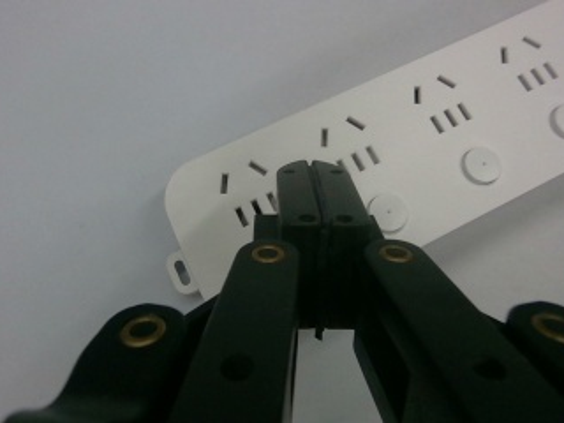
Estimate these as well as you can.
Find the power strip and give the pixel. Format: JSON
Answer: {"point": [439, 113]}
